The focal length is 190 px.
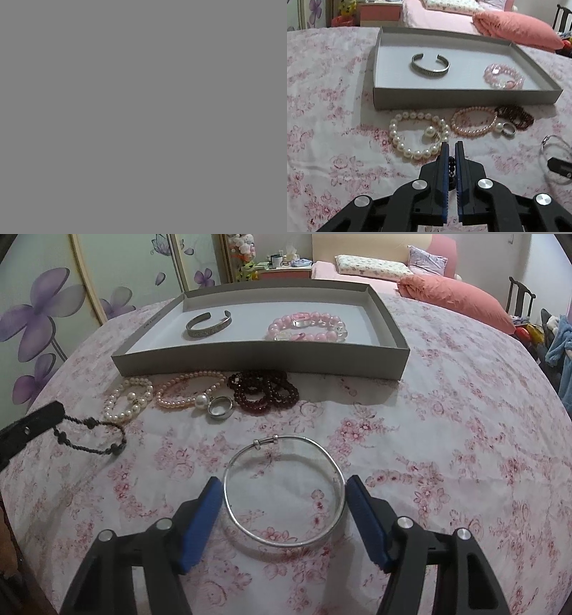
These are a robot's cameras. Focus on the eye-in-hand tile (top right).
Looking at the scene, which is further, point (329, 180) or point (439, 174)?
point (329, 180)

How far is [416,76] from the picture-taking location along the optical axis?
28.8 centimetres

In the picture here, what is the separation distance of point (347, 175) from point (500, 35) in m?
1.31

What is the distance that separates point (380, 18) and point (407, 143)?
1.92 m

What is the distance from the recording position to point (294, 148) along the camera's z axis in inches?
6.50

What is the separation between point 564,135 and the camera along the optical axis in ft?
0.80

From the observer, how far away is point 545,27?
1.19 metres

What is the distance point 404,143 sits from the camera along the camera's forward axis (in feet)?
0.66

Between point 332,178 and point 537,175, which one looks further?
point 537,175

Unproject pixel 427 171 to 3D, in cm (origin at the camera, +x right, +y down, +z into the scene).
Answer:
(-0.1, 2.9, 9.6)

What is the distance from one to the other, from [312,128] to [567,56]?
104.82 inches

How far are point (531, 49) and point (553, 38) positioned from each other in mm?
1031

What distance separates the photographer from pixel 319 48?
1.028 ft

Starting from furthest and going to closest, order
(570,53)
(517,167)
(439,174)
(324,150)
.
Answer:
(570,53) > (517,167) > (324,150) > (439,174)

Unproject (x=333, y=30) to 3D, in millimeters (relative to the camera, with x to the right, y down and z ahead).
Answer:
(-243, -201, 380)

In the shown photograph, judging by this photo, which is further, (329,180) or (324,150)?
(324,150)

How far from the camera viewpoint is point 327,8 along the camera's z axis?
5.250 feet

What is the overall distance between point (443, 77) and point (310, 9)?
1.66m

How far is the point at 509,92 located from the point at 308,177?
0.894 ft

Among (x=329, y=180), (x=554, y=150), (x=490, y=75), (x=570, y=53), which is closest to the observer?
(x=329, y=180)

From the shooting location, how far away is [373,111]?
225 mm

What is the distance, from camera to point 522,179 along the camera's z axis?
0.603 ft

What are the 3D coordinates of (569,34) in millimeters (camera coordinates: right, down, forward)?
(1925, -1116, 1873)
